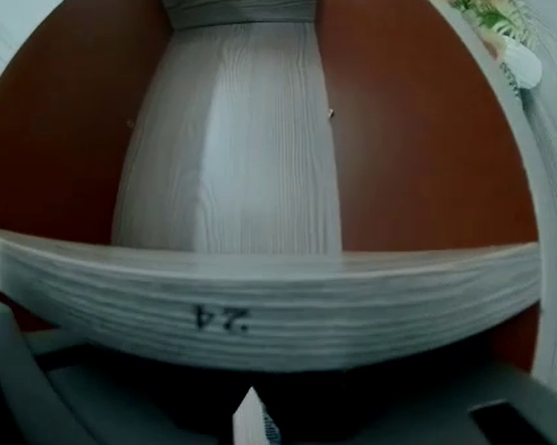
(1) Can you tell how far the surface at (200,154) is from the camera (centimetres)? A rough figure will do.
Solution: 17 centimetres.
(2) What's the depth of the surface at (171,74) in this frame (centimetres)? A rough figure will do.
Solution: It's 18 centimetres away.
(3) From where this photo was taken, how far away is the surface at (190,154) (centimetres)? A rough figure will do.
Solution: 17 centimetres, roughly.
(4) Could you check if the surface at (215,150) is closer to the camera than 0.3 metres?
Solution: yep
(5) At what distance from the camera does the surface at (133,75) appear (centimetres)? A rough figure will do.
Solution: Roughly 15 centimetres.
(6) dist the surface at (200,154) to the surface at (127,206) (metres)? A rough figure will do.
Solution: Straight line: 0.08 metres.
